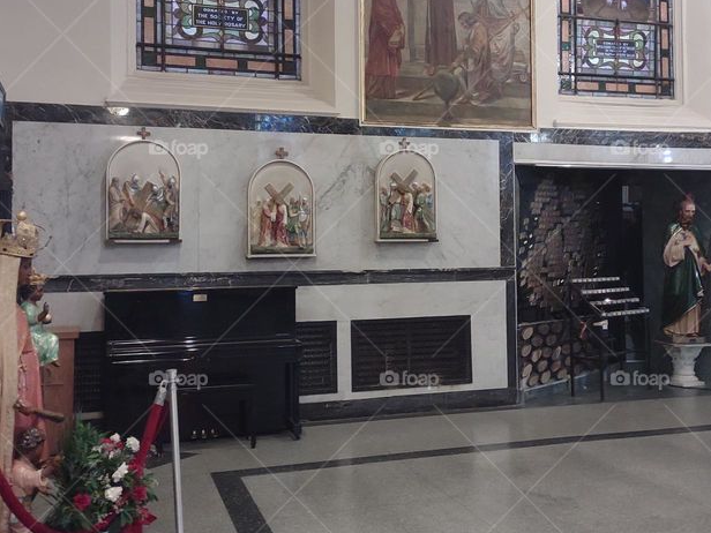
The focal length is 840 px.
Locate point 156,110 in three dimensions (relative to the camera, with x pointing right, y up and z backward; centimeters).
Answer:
(-183, 145, -776)

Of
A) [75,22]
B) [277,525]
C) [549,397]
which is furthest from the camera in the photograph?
[549,397]

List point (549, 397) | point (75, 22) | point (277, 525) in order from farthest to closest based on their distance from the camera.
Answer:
point (549, 397), point (75, 22), point (277, 525)

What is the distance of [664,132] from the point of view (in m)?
9.44

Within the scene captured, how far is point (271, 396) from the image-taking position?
7313 mm

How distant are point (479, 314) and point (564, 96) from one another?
286 cm

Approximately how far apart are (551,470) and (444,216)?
126 inches

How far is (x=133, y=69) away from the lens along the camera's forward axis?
8093mm

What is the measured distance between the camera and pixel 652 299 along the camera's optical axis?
11.2m

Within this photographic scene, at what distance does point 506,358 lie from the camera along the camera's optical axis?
28.9 ft

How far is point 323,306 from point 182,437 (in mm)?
1847

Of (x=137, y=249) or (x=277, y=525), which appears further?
(x=137, y=249)

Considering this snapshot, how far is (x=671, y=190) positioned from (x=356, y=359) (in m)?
5.06

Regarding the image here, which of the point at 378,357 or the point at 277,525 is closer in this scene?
the point at 277,525

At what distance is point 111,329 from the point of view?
7.15m

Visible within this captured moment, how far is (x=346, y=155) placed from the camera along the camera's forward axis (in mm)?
8303

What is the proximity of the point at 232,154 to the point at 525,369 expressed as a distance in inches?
160

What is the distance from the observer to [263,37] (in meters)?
8.64

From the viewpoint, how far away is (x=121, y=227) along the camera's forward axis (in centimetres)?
762

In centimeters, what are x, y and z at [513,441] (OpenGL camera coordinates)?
(134, -148, -716)

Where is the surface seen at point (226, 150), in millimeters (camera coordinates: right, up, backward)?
(-1216, 1102, -7966)

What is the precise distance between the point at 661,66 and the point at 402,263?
438 centimetres

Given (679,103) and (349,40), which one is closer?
(349,40)
